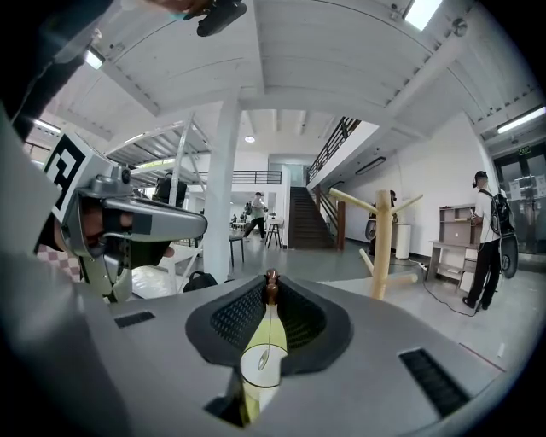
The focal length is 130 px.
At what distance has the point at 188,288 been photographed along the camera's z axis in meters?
0.865

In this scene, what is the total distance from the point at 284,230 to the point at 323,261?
1.277 metres

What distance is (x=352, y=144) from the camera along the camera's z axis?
97.47 inches

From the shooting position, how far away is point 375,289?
5.37 inches

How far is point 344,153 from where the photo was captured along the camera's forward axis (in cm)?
290.8

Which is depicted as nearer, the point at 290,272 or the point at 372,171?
the point at 290,272

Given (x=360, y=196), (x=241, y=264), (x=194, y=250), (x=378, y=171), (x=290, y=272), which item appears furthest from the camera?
(x=360, y=196)

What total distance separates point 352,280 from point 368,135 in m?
2.552

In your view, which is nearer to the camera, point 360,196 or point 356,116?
point 356,116

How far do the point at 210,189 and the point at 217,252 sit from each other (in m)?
0.686

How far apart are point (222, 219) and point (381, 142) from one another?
3736 mm

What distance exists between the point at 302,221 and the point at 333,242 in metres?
1.187

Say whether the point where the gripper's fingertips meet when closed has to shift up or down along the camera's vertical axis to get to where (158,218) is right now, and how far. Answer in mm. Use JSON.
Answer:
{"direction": "up", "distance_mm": 51}

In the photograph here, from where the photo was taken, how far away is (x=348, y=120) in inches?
112.53

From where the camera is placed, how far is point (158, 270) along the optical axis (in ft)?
5.056

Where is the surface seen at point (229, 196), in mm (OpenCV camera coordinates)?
(-550, -246, 1531)

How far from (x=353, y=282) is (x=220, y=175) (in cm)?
219.2

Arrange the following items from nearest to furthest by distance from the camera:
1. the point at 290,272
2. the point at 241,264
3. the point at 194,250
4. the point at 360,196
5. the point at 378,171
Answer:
the point at 194,250, the point at 290,272, the point at 241,264, the point at 378,171, the point at 360,196

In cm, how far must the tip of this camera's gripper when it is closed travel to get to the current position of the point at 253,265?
209.9

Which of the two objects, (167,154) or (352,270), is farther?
(352,270)

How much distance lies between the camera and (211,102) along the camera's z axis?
1.401 meters

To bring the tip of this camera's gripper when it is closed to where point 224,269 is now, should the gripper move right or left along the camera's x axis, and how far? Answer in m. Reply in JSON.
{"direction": "left", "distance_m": 0.598}

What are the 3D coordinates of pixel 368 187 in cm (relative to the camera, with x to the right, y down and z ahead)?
(309.8, -96.6, 364.6)

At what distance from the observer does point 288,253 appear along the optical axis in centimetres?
282.5

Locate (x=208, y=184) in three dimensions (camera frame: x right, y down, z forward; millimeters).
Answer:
(-724, -355, 1326)

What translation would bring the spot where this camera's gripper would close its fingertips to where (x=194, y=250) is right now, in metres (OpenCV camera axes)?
(-0.909, 0.340, 1.235)

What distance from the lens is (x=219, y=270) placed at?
1332 mm
